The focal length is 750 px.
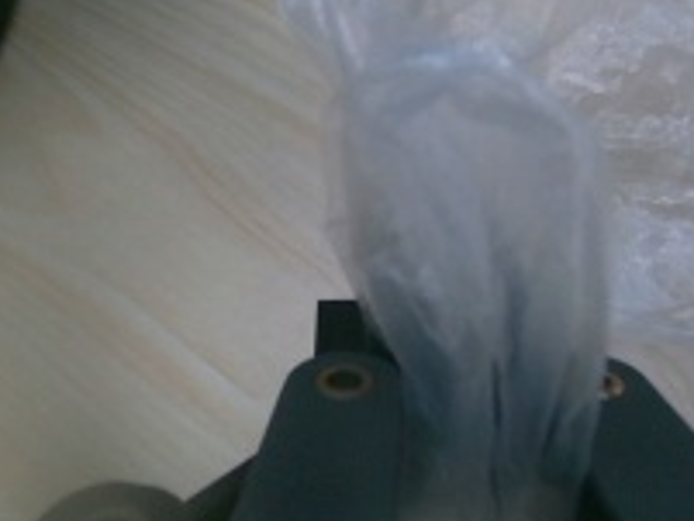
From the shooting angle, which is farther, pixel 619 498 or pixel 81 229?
pixel 81 229

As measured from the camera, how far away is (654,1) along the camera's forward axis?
0.174 meters

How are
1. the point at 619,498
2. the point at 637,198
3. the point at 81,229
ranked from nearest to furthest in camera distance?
1. the point at 619,498
2. the point at 637,198
3. the point at 81,229

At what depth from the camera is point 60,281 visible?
0.577ft

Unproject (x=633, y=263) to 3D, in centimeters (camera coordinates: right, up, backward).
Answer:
(5.5, -0.1, -14.2)

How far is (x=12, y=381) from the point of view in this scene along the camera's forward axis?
0.538 feet

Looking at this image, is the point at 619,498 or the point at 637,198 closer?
the point at 619,498

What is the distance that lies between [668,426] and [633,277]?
0.250 ft

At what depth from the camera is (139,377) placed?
0.160 meters

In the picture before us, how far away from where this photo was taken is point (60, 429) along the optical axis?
0.157 m

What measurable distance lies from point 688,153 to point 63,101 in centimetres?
16.2

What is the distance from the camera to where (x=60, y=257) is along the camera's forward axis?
18.0cm

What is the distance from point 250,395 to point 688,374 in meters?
0.082

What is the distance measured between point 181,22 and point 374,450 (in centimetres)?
18.3

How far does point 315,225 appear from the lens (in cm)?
17.2

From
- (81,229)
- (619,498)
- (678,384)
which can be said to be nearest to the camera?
(619,498)

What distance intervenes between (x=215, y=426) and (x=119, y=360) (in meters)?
0.028

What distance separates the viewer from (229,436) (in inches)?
5.93

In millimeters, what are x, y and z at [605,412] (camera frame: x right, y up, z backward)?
(25, -14, -72)

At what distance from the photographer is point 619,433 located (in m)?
0.068

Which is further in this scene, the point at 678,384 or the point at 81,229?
the point at 81,229

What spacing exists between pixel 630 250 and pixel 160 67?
0.445 ft

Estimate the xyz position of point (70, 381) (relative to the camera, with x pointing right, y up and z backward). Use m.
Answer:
(-0.059, -0.026, -0.162)
